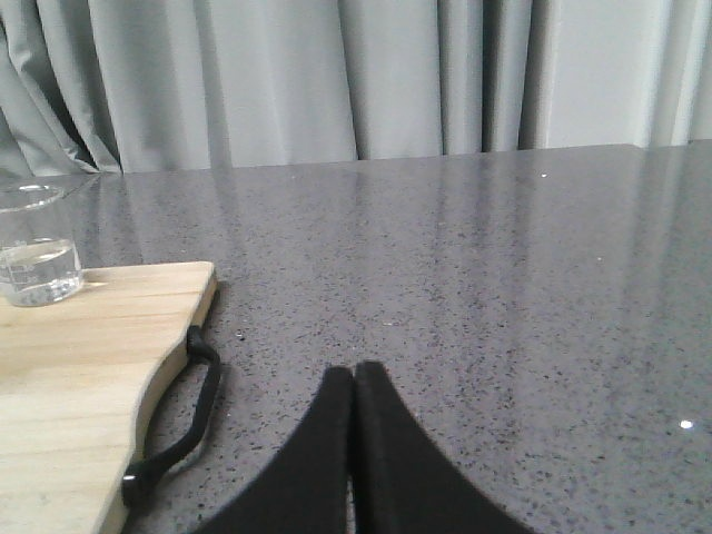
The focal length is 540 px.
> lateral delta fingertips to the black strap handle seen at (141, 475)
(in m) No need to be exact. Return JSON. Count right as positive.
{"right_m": -0.08}
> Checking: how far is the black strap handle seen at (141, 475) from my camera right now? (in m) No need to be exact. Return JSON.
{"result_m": 0.20}
